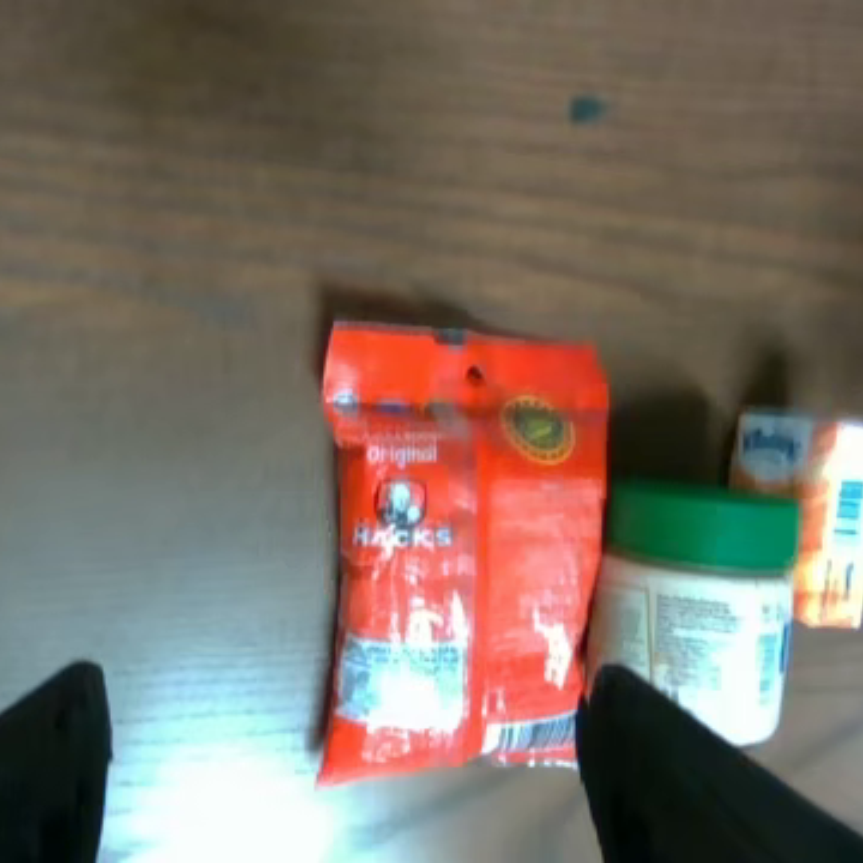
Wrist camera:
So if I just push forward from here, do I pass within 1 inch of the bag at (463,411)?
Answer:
nope
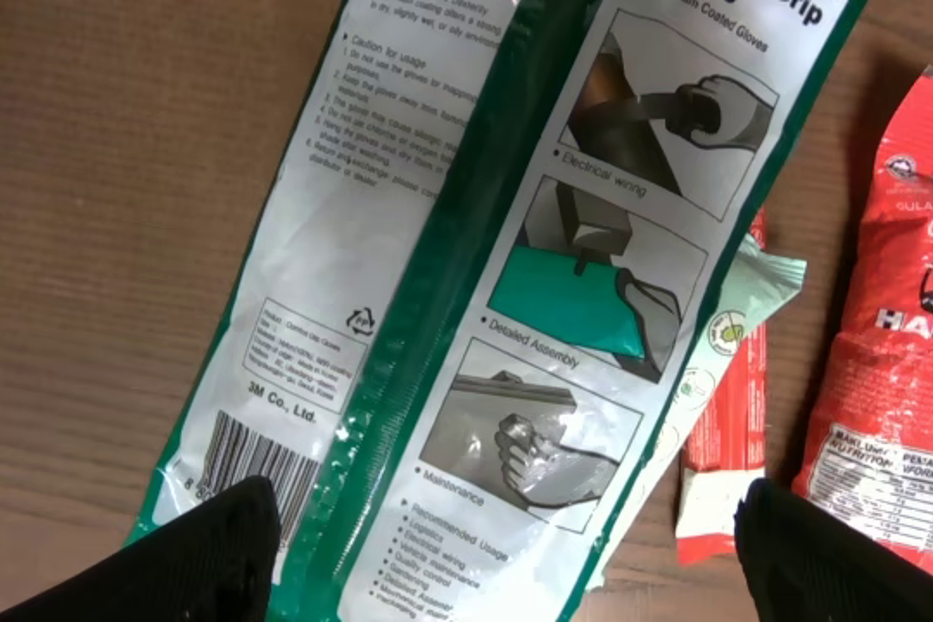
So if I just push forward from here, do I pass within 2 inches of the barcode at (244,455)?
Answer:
nope
